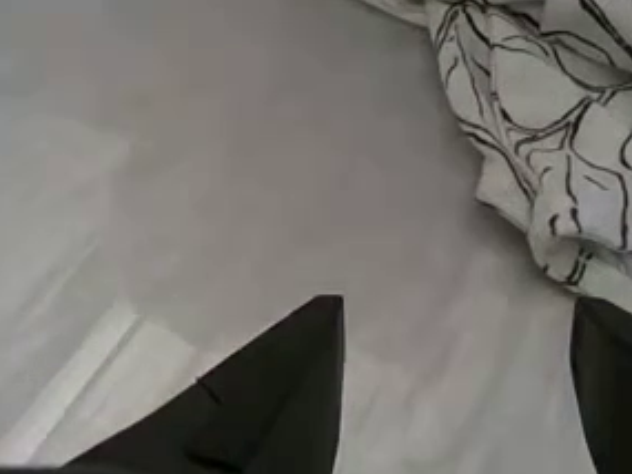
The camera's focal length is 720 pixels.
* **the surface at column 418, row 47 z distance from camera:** 0.225 m.
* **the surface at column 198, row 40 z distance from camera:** 0.206 m.
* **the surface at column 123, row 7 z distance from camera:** 0.206 m.
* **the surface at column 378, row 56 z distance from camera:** 0.218 m.
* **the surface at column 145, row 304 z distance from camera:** 0.159 m.
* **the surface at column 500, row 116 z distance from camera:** 0.200 m.
